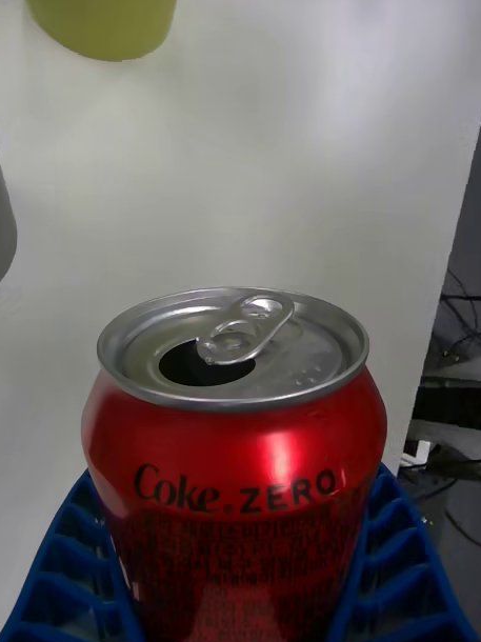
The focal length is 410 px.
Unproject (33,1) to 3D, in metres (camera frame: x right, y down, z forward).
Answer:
(-0.205, -0.317, 0.406)

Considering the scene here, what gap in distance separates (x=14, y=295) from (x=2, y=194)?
3.85 inches

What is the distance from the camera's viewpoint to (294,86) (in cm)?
52.5

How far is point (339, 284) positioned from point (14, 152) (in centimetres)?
36.3

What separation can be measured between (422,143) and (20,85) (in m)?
0.500

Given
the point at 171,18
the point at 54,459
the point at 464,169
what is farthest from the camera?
the point at 464,169

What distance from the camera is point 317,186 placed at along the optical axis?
1.633 feet

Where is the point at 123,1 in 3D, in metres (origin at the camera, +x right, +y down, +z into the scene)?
(-0.110, -0.301, 0.386)

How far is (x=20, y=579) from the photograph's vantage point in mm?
318

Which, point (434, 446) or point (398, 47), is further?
point (434, 446)

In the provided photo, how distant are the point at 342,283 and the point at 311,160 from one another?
0.159m

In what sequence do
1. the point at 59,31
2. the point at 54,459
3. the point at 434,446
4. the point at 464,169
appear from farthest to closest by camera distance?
the point at 434,446 → the point at 464,169 → the point at 59,31 → the point at 54,459

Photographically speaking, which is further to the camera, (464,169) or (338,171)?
(464,169)

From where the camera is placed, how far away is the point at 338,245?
0.486 meters

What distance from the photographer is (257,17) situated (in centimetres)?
53.6

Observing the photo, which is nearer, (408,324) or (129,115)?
(129,115)

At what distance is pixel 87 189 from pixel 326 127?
308 millimetres

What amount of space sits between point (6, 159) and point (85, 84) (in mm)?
122

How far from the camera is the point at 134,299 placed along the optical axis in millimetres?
399

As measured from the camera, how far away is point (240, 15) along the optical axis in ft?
1.732

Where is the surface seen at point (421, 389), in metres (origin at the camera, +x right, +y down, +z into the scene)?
(0.364, 0.139, 0.830)

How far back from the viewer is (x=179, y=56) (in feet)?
1.588

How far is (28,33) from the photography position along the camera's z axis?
43.3cm
